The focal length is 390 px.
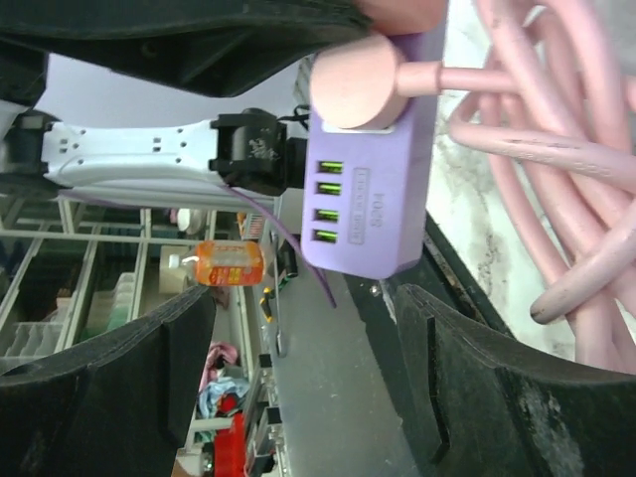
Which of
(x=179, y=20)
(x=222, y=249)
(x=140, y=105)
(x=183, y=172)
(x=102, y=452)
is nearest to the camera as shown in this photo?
(x=102, y=452)

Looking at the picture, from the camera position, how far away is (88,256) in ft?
8.510

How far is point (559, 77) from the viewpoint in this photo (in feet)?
0.424

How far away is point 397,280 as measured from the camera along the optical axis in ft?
1.173

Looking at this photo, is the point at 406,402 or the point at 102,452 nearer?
the point at 102,452

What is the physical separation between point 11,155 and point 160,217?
91.60 inches

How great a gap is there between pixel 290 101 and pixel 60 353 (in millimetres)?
708

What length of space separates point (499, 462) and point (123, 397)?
73 mm

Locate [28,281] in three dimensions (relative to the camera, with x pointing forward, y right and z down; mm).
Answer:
(2465, -1869, 263)

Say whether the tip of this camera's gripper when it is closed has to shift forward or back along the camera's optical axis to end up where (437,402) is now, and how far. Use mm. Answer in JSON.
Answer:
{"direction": "back", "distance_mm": 51}

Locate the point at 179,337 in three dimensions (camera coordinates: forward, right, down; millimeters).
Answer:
(109, -40, 27)

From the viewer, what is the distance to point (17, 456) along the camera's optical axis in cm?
5.6

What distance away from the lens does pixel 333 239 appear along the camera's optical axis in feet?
0.561

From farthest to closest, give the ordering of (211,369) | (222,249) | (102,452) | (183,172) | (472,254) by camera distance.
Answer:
(211,369) > (222,249) > (183,172) > (472,254) > (102,452)

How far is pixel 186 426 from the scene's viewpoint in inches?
4.55

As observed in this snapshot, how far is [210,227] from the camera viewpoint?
2565 mm

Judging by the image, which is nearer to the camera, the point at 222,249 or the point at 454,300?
the point at 454,300

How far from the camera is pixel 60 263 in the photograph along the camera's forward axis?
2.581 metres

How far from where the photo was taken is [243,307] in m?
2.537

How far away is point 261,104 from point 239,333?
1.944 meters

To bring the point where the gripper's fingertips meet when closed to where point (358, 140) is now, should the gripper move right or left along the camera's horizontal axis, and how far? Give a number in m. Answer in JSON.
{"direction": "right", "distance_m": 0.021}

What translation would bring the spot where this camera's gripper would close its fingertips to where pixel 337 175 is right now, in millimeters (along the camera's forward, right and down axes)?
(17, 13, -47)

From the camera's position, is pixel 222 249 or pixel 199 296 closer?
pixel 199 296

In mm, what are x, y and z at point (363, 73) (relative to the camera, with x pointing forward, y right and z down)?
(136, 15, -58)

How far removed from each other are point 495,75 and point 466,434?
4.06 inches

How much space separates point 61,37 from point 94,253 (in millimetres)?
2888

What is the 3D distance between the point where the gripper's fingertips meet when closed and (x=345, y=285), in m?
0.316
